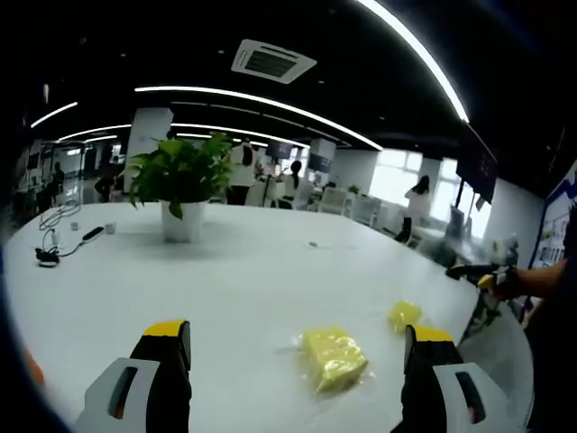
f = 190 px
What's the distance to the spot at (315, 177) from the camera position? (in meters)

about 3.834 m

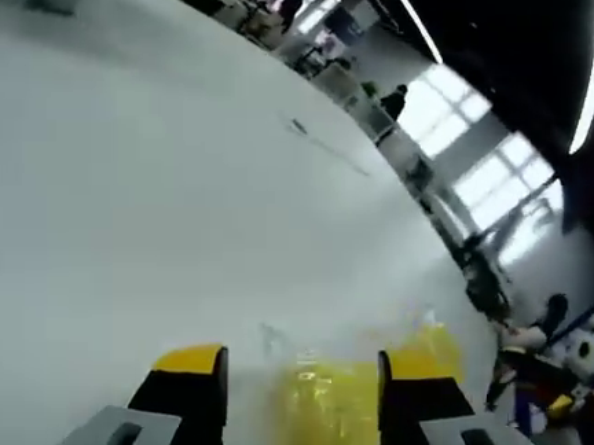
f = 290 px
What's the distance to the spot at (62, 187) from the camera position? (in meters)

about 0.129 m

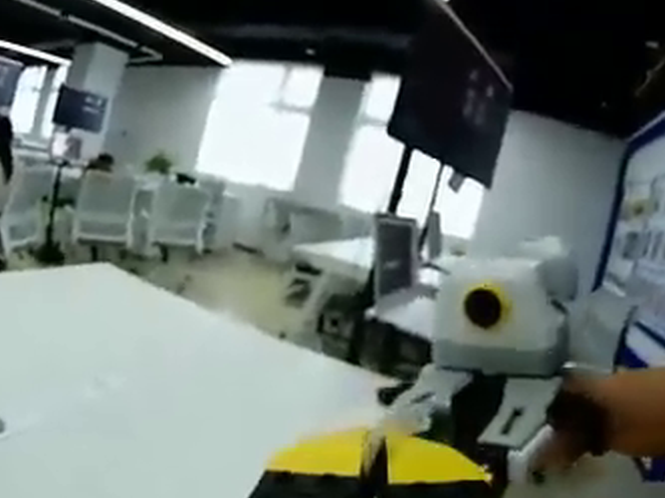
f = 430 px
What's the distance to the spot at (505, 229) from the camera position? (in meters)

about 4.111 m

